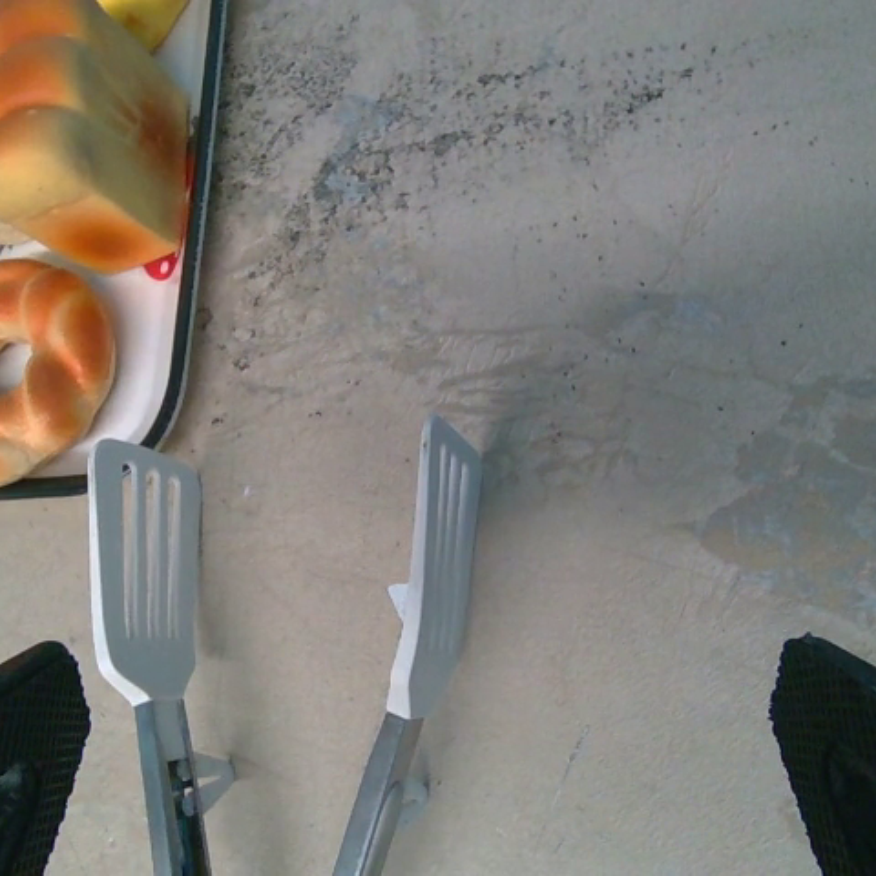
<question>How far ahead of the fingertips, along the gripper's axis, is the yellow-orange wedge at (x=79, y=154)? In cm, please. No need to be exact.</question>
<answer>21 cm ahead.</answer>
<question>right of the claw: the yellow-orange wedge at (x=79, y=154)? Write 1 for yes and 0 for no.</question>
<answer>0</answer>
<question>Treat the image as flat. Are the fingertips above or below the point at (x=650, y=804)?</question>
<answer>The fingertips appear above the point at (x=650, y=804) in the image.</answer>
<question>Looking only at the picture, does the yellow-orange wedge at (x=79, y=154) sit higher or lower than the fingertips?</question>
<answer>The yellow-orange wedge at (x=79, y=154) is higher in the picture.</answer>
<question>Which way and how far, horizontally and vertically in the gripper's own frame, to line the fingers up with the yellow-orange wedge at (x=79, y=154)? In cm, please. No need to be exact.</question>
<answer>It's 13 cm left and 4 cm up.</answer>
